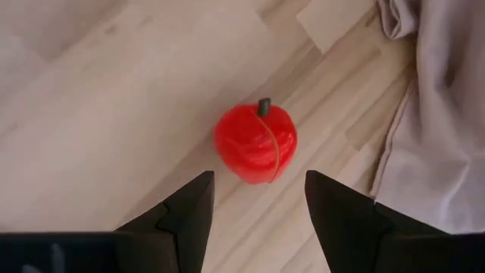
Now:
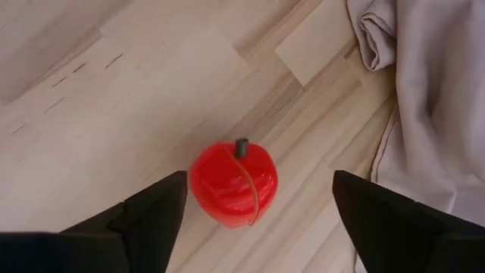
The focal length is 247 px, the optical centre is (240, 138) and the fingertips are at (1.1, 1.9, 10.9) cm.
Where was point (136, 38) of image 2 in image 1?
[163, 3]
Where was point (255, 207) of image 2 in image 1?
[275, 162]
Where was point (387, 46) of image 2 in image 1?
[410, 14]
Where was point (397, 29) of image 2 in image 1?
out of view
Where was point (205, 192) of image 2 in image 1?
[230, 148]
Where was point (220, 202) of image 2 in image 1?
[244, 156]
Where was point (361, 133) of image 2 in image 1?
[378, 101]
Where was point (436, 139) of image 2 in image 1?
[454, 111]
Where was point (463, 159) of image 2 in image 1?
[479, 132]
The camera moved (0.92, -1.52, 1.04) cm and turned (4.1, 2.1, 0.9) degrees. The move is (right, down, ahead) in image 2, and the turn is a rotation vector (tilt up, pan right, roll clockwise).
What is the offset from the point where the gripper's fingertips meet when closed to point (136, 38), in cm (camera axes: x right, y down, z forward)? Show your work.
In image 1: (163, 3)
Lens distortion: small
Without the rotation = (163, 3) rotated by (-4.1, -2.1, -0.9) degrees = (154, 25)
Parallax in x = 154 - 136 = 18 px
Pixels from centre = 154 - 240 = -86 px
Depth = (focal length × move right - pixels from centre × move ahead) / parallax = (247 × 0.92 - (-86) × 1.04) / 18 = (227.24 - (-89.44)) / 18 = 316.68 / 18 = 17.6 cm
Right of the camera = (x - centre x) × depth / focal length = (136 - 240) × 17.6 / 247 = -7.4 cm
Down from the camera = (y - centre y) × depth / focal length = (38 - 138) × 17.6 / 247 = -7.1 cm
From the fingertips = (right, down, depth) - fingertips = (-7.4, -7.1, 17.6) - (1.1, 1.9, 10.9) = (-8.5, -9.0, 6.7) cm
Between the fingers? no
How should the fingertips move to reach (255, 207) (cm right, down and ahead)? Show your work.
In image 1: (275, 162)
Lens distortion: small
Without the rotation = (275, 162) rotated by (-4.1, -2.1, -0.9) degrees = (267, 179)
Parallax in y = 179 - 207 = -28 px
Pixels from centre = 179 - 138 = 41 px
Depth = (focal length × move down - pixels from centre × move ahead) / parallax = (247 × (-1.52) - 41 × 1.04) / (-28) = (-375.44 - 42.64) / (-28) = -418.08 / (-28) = 14.9 cm
Right of the camera = (x - centre x) × depth / focal length = (255 - 240) × 14.9 / 247 = 0.9 cm
Down from the camera = (y - centre y) × depth / focal length = (207 - 138) × 14.9 / 247 = 4.2 cm
From the fingertips = (right, down, depth) - fingertips = (0.9, 4.2, 14.9) - (1.1, 1.9, 10.9) = (-0.2, 2.3, 4.0) cm
Between the fingers? no
